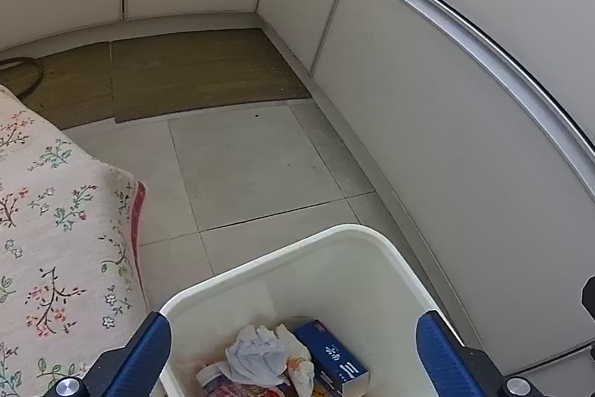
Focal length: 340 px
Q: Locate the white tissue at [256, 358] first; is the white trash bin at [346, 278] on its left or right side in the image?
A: Right
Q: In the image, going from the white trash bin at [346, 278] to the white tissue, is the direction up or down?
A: Down
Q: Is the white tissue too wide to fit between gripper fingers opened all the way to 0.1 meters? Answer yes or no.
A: No
